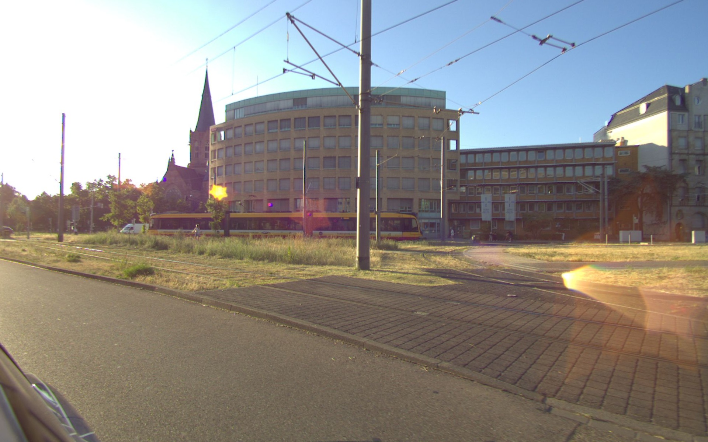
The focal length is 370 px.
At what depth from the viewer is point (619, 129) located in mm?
66692

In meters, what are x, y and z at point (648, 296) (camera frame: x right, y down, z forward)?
(6.41, 1.59, 7.86)

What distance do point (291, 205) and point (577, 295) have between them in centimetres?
5942

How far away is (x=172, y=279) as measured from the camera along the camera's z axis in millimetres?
9275

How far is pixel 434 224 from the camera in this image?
6813cm

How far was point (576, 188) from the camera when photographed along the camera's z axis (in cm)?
6912

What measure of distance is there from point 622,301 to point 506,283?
2724 millimetres

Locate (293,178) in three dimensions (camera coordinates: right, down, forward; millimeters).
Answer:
(-9770, -7181, 65299)

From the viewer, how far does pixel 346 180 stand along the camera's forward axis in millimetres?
63626

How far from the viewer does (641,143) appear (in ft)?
203

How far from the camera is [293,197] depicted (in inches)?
2568

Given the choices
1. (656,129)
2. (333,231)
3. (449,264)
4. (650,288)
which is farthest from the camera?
(656,129)

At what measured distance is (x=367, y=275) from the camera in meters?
11.1

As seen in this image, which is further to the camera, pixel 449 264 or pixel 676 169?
pixel 676 169

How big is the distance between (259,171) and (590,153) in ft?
202

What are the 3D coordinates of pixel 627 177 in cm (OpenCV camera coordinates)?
(4780, -703, 6310)

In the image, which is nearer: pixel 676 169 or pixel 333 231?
pixel 333 231

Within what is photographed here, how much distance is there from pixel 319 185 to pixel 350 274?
2114 inches

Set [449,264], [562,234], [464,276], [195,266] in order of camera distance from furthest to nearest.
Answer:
1. [562,234]
2. [449,264]
3. [195,266]
4. [464,276]

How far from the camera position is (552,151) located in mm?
66600

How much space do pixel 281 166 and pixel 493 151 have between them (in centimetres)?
3888

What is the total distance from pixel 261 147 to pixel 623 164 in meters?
63.8

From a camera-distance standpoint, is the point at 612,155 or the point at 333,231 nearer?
the point at 333,231
